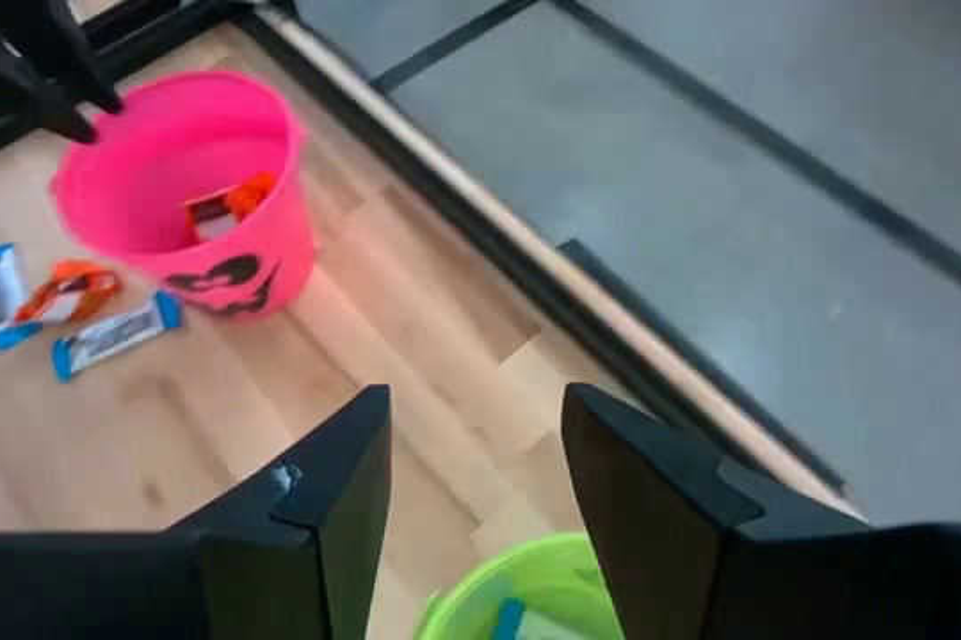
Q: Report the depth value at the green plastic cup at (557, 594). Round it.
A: 32 centimeters.
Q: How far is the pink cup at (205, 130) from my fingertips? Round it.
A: 38 centimeters.
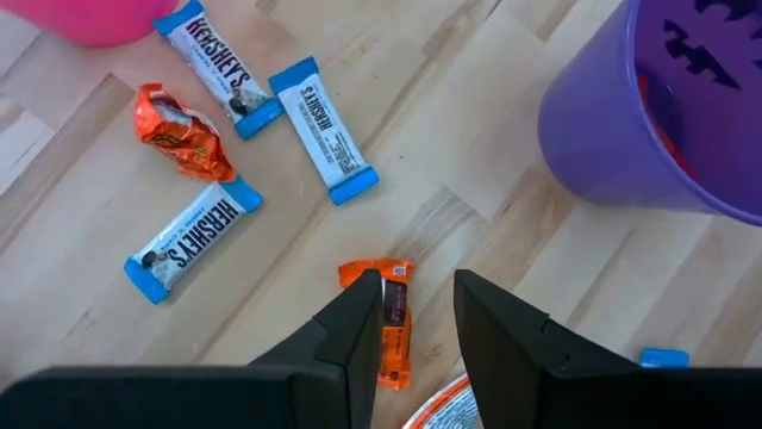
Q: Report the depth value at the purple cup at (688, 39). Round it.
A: 25 centimeters.
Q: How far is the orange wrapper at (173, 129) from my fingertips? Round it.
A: 19 centimeters.
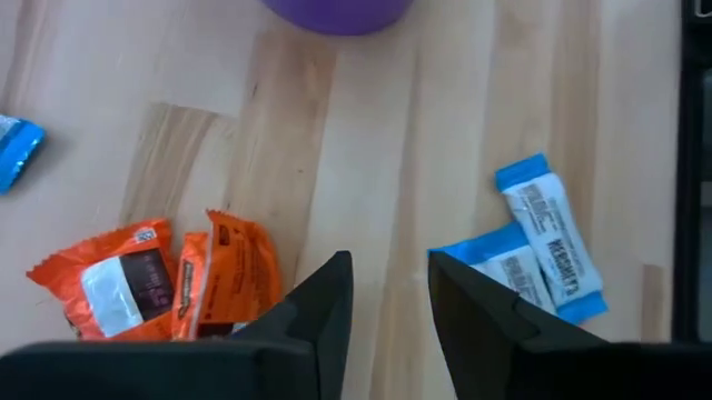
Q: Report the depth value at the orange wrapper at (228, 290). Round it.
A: 15 centimeters.
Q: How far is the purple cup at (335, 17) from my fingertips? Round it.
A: 13 centimeters.
